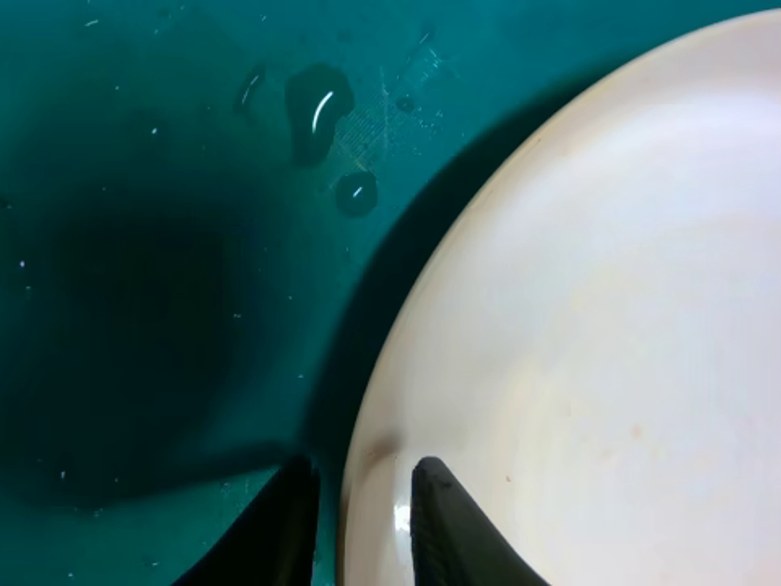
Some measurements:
Along where the gripper points, the separation between its tips and the plate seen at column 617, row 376 is 2.1 centimetres.
Aiming the tool tip at the plate without moving forward requires 5.4 centimetres right and 0.8 centimetres up.
